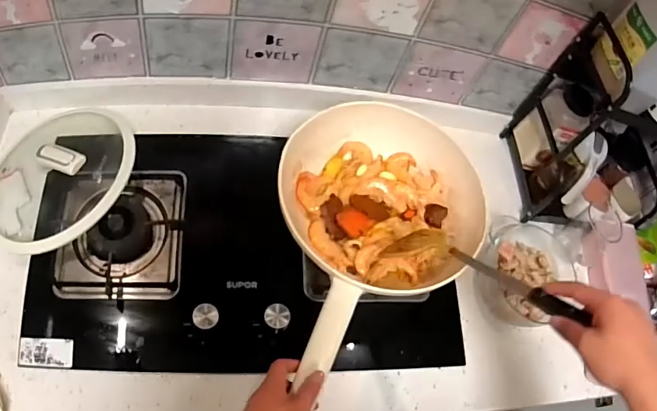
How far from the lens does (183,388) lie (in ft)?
2.101

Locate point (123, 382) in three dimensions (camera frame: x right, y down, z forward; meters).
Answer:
(-0.303, 0.248, 0.619)

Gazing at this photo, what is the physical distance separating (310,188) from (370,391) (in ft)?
1.052

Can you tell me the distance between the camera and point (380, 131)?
0.789 m

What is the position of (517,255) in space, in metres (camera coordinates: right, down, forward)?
(0.350, 0.084, 0.836)

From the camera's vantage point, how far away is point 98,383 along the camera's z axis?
60.2cm

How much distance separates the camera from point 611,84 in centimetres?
68.0

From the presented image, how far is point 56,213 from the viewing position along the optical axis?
67.8 cm

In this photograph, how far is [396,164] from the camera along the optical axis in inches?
30.66

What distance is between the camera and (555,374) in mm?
767

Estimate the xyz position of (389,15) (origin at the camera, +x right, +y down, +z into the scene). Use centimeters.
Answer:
(9.6, -31.2, 73.5)

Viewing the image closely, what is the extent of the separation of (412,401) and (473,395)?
109 mm

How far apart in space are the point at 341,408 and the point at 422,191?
36.9cm

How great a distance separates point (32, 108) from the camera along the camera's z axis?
2.624 ft

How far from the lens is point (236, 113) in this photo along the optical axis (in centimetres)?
89.0
